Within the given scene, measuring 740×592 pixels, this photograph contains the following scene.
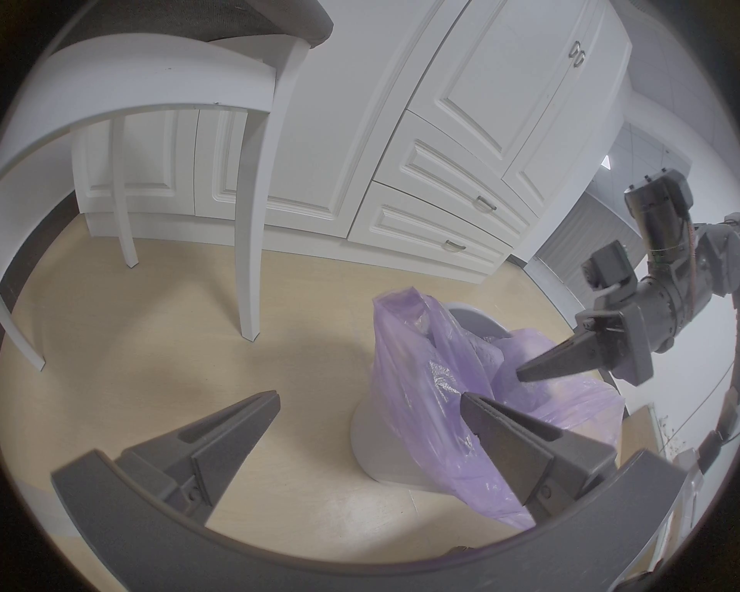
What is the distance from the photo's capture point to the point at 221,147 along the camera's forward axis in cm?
28.4

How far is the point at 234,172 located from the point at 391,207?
15.56 inches

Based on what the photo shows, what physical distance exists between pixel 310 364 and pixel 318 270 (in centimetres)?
27.9

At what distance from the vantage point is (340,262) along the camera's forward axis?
0.617m

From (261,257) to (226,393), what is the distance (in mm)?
359

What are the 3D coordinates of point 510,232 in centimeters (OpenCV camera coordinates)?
(60.1, -27.7, 72.6)

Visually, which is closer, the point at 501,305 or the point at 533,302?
the point at 501,305

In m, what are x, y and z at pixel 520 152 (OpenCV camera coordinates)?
(0.479, -0.462, 0.450)

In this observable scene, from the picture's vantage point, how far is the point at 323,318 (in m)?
0.444

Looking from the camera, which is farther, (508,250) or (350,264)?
(508,250)

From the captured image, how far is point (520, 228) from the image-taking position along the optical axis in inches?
28.47

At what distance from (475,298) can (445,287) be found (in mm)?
191

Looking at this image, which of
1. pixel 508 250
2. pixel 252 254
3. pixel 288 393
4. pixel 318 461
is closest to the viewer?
pixel 252 254

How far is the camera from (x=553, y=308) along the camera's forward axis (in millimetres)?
1654

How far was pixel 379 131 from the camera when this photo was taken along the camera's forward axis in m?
0.358

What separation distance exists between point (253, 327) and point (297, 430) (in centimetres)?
18.4

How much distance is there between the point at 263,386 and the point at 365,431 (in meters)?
0.183

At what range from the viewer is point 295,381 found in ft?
1.051

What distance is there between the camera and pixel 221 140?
275mm

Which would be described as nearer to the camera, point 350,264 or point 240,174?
point 240,174

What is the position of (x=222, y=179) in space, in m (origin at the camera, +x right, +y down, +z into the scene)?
(-0.320, -0.257, 0.333)

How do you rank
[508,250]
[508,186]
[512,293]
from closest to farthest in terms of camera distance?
[508,186] < [508,250] < [512,293]

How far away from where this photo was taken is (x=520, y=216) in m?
0.667
